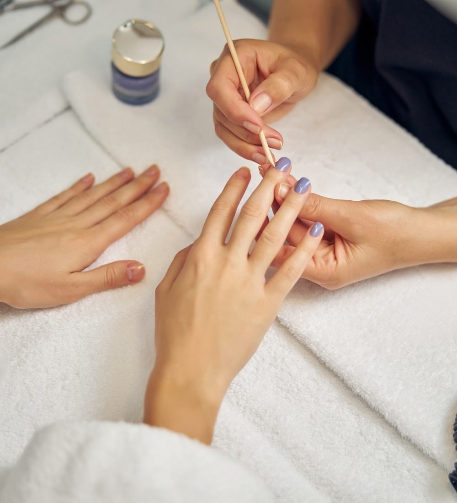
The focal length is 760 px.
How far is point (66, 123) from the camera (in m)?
0.523
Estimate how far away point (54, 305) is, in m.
0.444
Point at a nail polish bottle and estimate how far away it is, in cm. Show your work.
Position in the image: (136, 61)
Endpoints: (135, 104), (138, 19)
Span in pixels = √((138 − 135)² + (104 − 19)²) = 85 px
Actual span ≈ 5.6 cm
Distance = focal length × actual span ÷ span in pixels = 760 × 5.6 ÷ 85 = 50.1 cm
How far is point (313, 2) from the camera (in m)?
0.528
